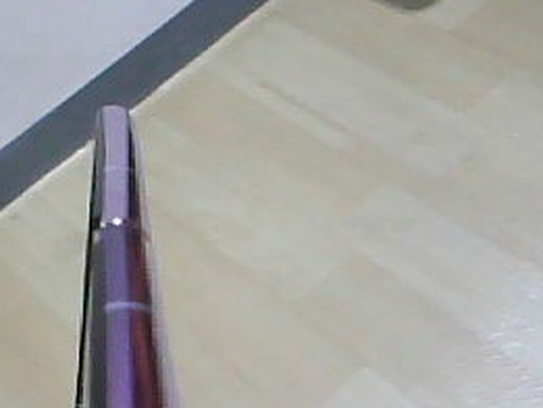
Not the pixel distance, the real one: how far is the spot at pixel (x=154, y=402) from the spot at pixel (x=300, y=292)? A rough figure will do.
137 centimeters
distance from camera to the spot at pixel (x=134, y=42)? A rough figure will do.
174 centimeters
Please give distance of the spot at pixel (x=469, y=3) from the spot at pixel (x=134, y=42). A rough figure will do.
56 centimeters
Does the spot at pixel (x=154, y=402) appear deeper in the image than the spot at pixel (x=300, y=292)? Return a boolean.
False
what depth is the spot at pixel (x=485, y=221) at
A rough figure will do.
149 centimeters
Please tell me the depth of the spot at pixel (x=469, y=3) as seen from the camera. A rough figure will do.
179 centimeters
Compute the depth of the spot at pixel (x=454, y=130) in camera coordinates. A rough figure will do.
161 centimeters
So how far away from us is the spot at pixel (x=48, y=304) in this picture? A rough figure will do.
156 centimeters
